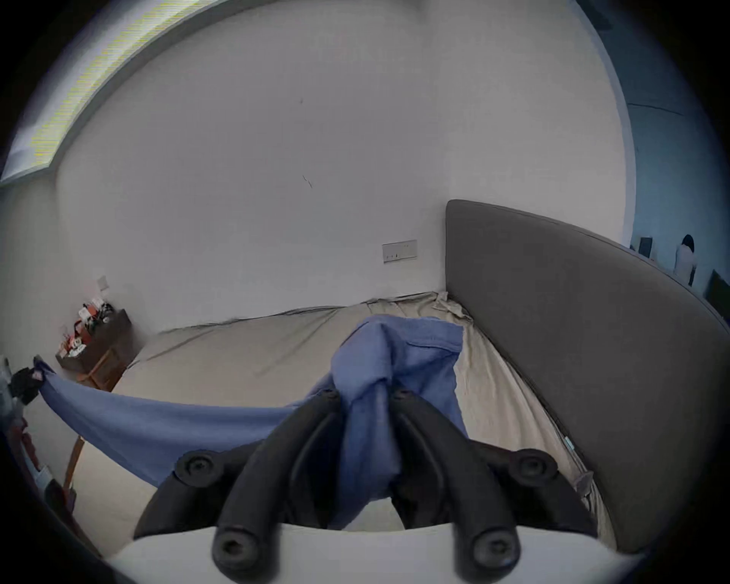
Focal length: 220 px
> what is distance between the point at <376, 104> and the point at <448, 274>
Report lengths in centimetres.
91.8
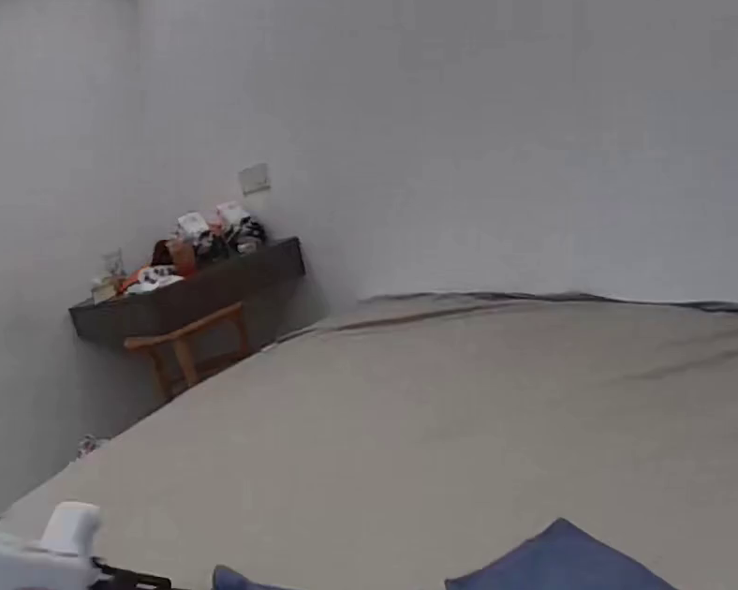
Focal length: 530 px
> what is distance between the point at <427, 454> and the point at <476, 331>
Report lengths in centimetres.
54.2
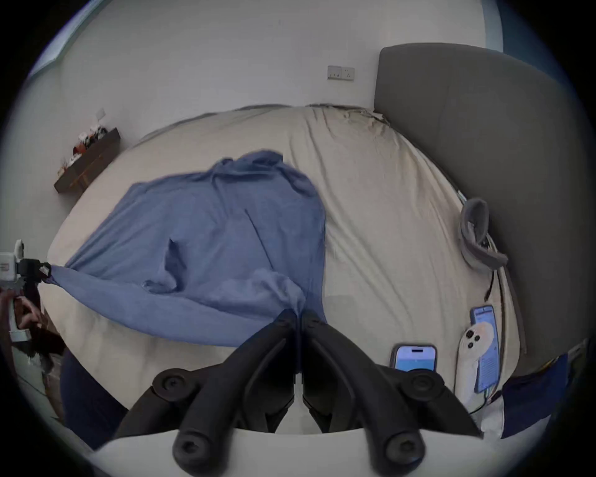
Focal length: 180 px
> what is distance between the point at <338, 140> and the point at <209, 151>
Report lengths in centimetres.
47.0
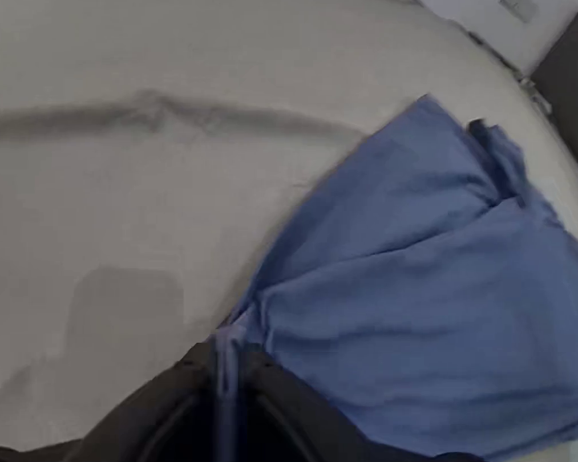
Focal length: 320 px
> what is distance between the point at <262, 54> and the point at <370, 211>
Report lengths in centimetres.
18.3
